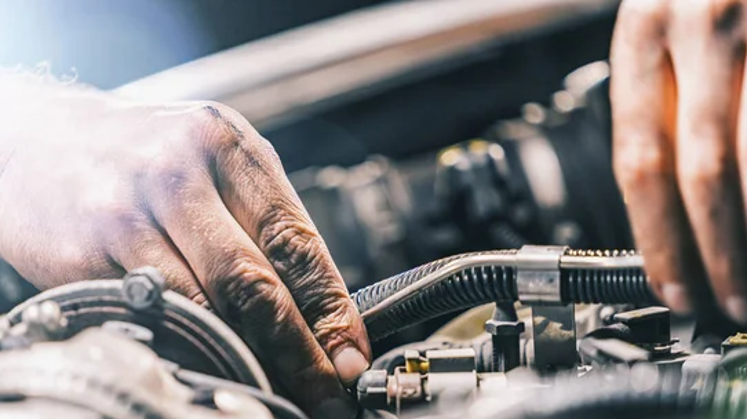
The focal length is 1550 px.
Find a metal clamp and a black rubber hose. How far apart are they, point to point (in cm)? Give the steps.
Metal clamp: at (547, 306), depth ≈ 43.7 cm
Black rubber hose: at (491, 291), depth ≈ 44.6 cm
Difference in the image plane ≈ 1.6 cm
Depth difference = 44.6 - 43.7 = 0.9 cm
Distance = sqrt(difference in the image plane^2 + depth difference^2) = sqrt(1.6^2 + 0.9^2) = 1.8 cm
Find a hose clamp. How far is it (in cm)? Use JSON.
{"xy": [539, 274], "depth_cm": 43.4}
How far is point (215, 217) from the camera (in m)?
0.480
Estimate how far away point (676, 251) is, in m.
0.407
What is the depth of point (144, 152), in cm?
50.4
